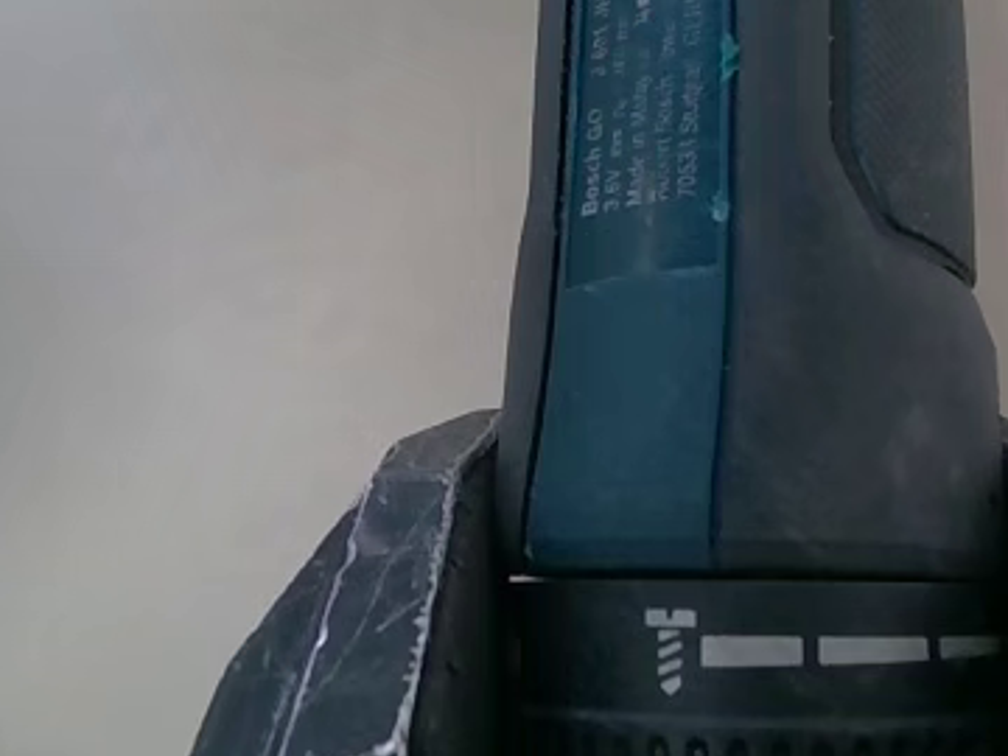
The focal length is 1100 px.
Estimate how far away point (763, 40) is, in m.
0.077
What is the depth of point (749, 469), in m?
0.070
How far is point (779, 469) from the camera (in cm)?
7.0
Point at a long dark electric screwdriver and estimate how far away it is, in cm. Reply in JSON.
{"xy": [751, 452], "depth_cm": 7.0}
